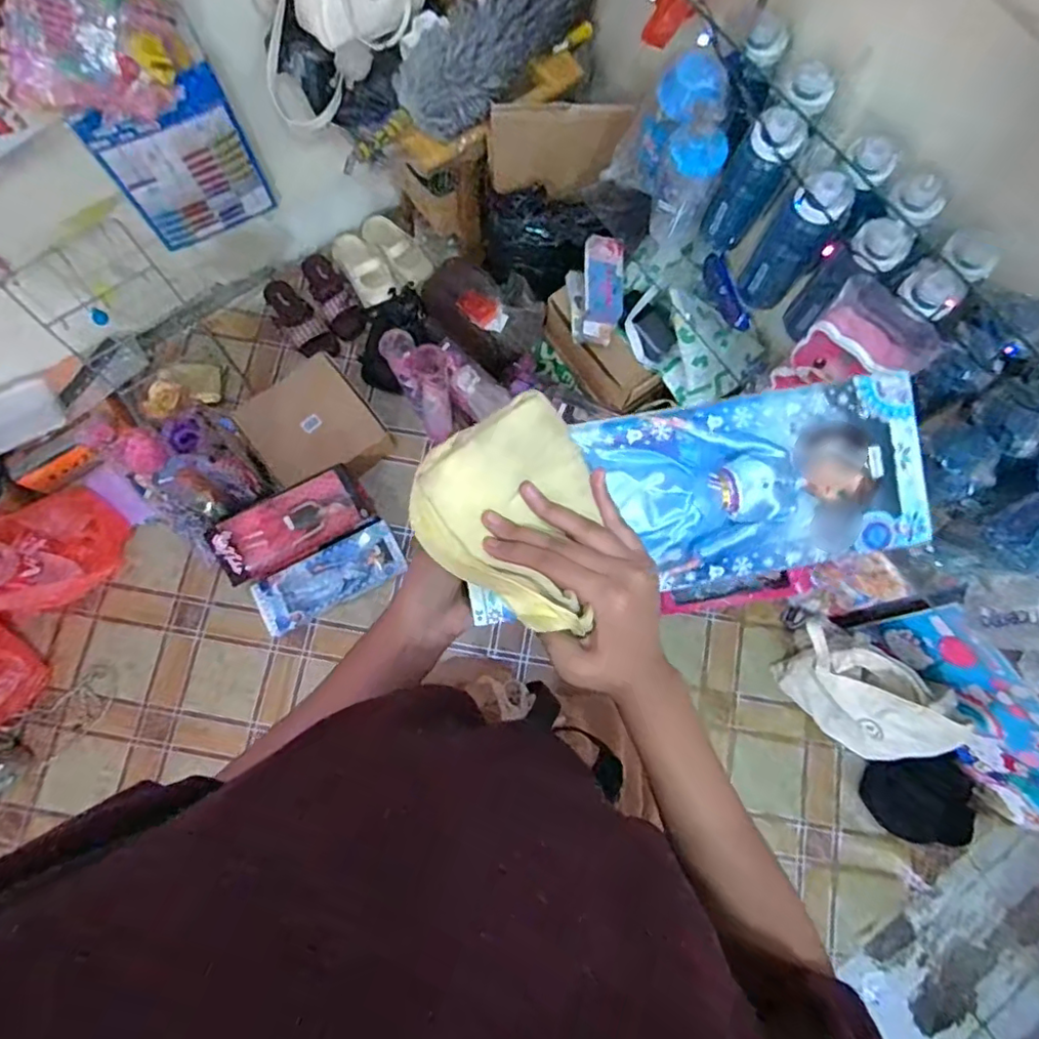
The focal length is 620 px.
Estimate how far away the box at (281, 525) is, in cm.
136.2
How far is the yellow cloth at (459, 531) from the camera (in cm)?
36.8
